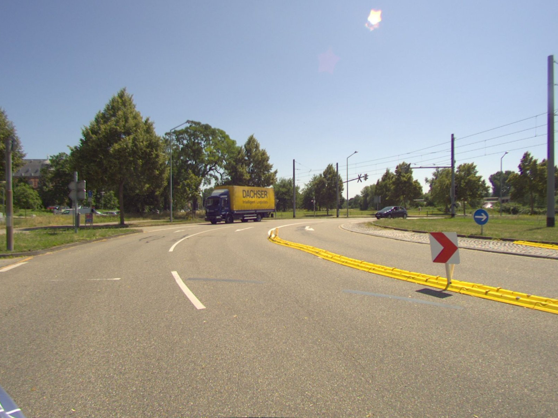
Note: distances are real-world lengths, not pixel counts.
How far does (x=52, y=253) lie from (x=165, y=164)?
69.0 feet

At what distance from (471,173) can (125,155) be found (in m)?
55.7

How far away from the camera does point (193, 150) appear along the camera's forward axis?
48.6 meters

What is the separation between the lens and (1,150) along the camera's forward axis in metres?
27.8

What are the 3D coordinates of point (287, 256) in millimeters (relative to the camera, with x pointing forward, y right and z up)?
(8989, 218, -1194)

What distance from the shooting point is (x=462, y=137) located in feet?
121

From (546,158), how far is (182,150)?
186ft

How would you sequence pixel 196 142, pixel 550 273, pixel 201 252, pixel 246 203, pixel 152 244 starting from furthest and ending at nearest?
pixel 196 142 → pixel 246 203 → pixel 152 244 → pixel 201 252 → pixel 550 273

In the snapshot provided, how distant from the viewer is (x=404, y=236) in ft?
44.8

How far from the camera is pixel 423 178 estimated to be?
60618 millimetres

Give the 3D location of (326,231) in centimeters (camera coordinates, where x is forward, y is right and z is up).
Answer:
(1725, 234, -108)

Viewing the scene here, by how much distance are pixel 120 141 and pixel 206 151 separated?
80.3 ft

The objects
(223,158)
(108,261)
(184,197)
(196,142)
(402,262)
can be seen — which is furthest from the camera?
(184,197)

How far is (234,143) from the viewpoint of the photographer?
168 feet

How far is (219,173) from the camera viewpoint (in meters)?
53.8

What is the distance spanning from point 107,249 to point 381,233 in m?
10.9

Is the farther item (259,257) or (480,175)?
(480,175)

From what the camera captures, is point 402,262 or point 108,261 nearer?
point 402,262

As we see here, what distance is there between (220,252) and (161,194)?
3666 centimetres

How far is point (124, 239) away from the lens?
1587cm

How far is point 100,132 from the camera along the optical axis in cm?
2926

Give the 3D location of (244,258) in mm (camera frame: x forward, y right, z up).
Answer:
(8882, -878, -1236)

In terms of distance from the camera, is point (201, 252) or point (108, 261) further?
point (201, 252)
